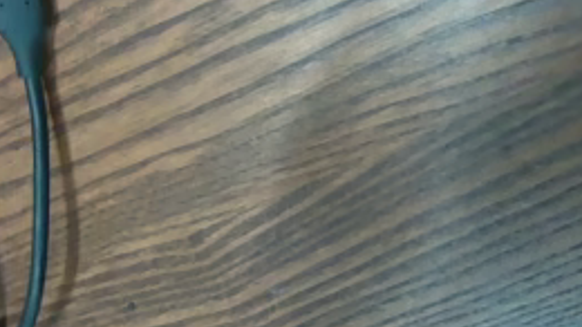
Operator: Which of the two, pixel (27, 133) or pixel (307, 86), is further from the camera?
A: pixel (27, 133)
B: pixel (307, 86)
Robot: A
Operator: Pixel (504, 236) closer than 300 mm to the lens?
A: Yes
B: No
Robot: A
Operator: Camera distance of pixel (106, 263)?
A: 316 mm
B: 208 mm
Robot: B
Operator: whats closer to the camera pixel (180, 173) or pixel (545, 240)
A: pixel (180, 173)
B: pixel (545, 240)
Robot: B
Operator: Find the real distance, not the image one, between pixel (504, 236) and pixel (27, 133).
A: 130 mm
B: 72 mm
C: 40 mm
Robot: A
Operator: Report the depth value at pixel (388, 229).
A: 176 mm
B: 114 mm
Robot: A
